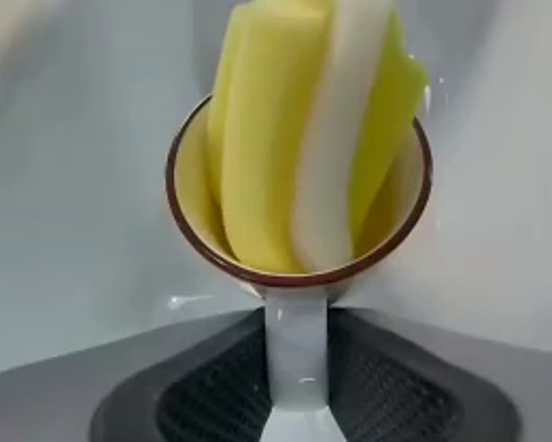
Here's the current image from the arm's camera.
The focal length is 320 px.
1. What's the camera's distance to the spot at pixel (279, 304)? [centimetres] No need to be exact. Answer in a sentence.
The range from the camera to the spot at pixel (279, 304) is 9 centimetres.
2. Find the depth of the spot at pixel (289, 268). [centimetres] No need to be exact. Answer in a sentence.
The image puts the spot at pixel (289, 268) at a depth of 9 centimetres.
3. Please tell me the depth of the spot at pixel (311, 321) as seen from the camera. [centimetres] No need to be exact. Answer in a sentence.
In camera coordinates, the spot at pixel (311, 321) has a depth of 9 centimetres.
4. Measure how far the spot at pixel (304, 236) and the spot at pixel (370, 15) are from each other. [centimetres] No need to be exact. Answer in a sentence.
Measured point to point, the spot at pixel (304, 236) and the spot at pixel (370, 15) are 6 centimetres apart.
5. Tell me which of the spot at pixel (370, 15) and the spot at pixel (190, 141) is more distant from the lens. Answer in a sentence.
Of the spot at pixel (370, 15) and the spot at pixel (190, 141), the one sitting further away is the spot at pixel (190, 141).
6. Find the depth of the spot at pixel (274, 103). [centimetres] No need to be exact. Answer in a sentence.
The image puts the spot at pixel (274, 103) at a depth of 7 centimetres.
